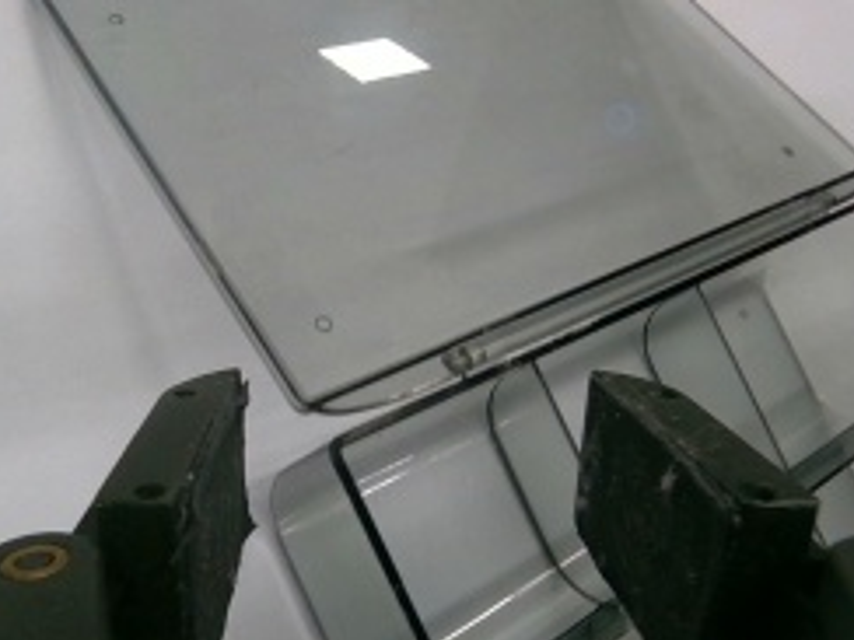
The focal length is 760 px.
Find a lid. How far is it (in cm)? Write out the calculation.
Pixel: (435, 166)
Edges: (173, 204), (827, 204)
Apparent size = 827 − 173 = 654 px
Real size ≈ 16.0 cm
Depth = focal length × real size ÷ apparent size = 760 × 16.0 ÷ 654 = 18.6 cm
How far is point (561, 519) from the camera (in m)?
0.189
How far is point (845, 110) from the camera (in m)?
0.283
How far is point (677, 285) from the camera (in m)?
0.164
